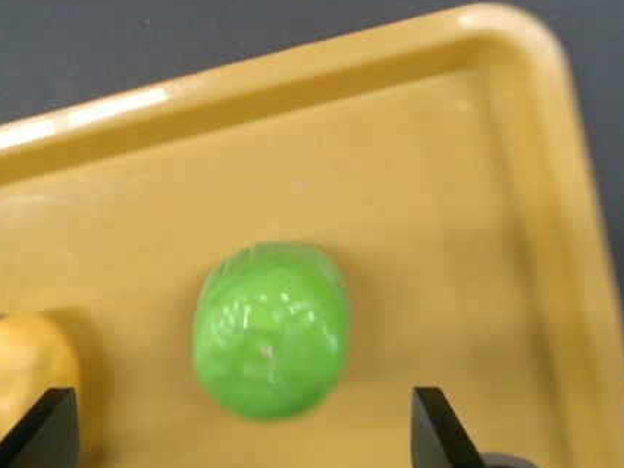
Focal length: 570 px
camera depth of the point at (592, 93) (cm):
28
the point at (389, 71) camera range (cm):
26
straight-line distance the point at (604, 37) to the point at (238, 163) (cm):
18
the point at (592, 93) ↔ the point at (394, 234) distance (cm):
12
the point at (289, 380) vs the point at (55, 405) closest:
point at (55, 405)
sensor-to-point at (604, 37) distance (cm):
27
